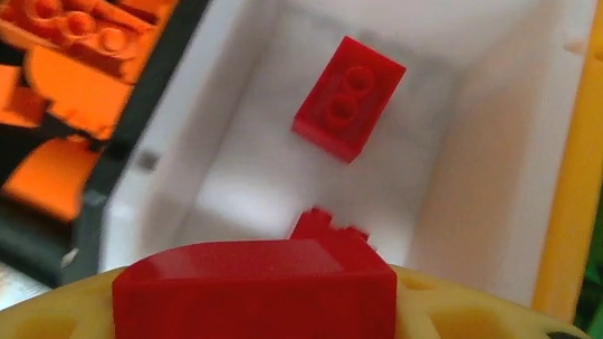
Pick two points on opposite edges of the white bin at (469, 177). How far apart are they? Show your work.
Actual span ≈ 12.0 cm
Opposite edges: (181, 63), (564, 147)
Span in the image = √((564 − 181)² + (147 − 63)²) = 392 px
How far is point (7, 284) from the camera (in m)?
0.193
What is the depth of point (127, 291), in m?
0.066
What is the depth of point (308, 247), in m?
0.082
